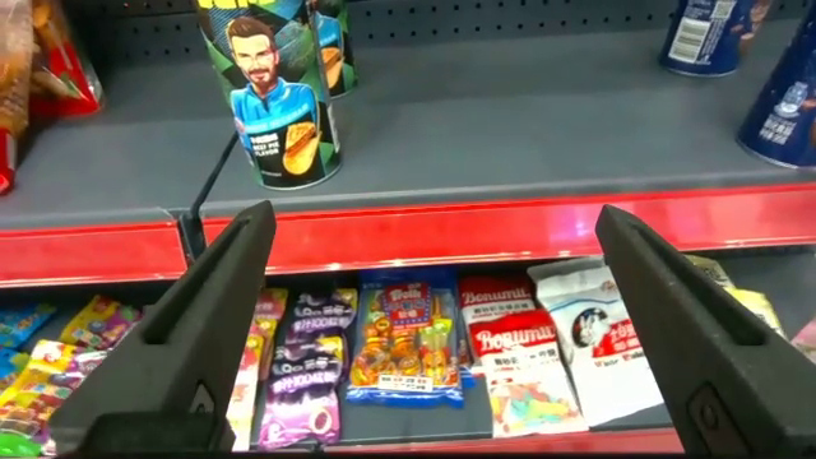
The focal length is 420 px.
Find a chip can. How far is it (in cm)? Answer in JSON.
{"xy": [259, 33], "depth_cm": 22.3}
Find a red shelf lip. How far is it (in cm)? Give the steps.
Location: (749, 216)
Endpoints: (540, 199), (543, 258)
Size in pixels = sqrt((543 - 540)^2 + (258 - 199)^2) = 59 px
True size ≈ 3.9 cm
Depth = focal length * true size / size in pixels = 420 * 3.9 / 59 = 27.8 cm
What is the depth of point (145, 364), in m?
0.07
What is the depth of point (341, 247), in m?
0.28
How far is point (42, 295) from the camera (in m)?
0.78
